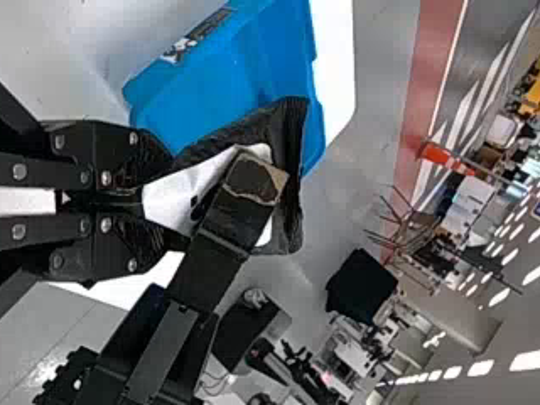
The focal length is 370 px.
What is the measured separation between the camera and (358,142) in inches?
121.07

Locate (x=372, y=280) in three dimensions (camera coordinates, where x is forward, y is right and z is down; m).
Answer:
(4.712, 1.342, 1.030)

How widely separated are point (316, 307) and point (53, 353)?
12.732ft

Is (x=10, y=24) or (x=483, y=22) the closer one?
(x=10, y=24)

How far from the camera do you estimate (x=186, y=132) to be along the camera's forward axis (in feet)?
1.550

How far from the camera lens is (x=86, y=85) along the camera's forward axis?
1.146 feet

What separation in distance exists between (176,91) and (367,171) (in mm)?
3374

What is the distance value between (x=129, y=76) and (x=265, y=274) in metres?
2.788

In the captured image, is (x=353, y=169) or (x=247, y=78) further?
(x=353, y=169)

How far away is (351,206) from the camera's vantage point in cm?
389.7

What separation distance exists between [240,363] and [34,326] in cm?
151.0

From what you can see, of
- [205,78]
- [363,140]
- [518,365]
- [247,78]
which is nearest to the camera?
[205,78]

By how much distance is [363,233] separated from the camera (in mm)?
4863

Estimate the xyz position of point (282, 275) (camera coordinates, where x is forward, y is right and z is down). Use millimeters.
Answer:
(3417, 124, 686)

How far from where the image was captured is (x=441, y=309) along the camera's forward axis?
714.1cm

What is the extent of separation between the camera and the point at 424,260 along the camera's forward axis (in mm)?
7891

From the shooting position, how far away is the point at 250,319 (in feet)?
8.715
